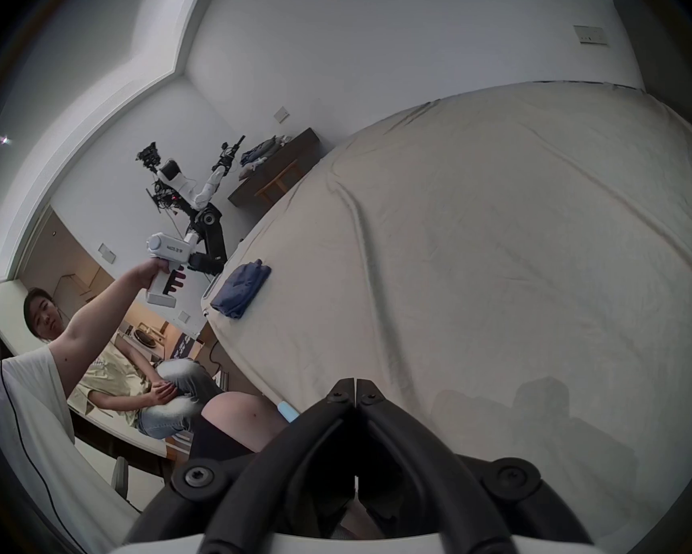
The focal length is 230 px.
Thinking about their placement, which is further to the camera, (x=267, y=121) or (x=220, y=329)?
(x=267, y=121)

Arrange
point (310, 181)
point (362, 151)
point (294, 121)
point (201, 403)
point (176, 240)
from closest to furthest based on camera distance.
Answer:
point (176, 240)
point (201, 403)
point (362, 151)
point (310, 181)
point (294, 121)

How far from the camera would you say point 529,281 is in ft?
0.613

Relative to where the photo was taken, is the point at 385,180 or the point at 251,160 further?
the point at 251,160

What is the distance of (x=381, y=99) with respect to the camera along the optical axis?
1123 mm

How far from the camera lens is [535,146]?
11.74 inches

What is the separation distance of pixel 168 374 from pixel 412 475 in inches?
34.86

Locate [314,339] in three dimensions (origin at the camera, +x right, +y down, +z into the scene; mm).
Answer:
(-48, 93, 331)

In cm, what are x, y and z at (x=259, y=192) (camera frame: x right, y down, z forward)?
(-66.0, -64.2, 158.6)

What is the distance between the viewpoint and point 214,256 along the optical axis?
1497 mm

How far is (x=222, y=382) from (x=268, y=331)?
1.325 metres

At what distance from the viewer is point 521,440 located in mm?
108

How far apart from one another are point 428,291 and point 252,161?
1844 millimetres

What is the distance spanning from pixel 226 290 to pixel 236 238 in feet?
5.835

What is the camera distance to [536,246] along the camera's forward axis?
0.201 meters

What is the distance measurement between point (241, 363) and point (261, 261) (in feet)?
1.074

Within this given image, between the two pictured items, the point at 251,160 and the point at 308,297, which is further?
the point at 251,160

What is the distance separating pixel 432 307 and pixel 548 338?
13.1 centimetres

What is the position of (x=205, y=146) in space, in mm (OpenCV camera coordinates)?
(-1451, -1342, 1809)

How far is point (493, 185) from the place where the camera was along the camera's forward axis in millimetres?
305

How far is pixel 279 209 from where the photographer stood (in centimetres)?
106.4

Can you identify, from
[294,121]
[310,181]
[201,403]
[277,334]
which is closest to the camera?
[277,334]

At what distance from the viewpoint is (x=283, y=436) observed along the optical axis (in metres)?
0.061
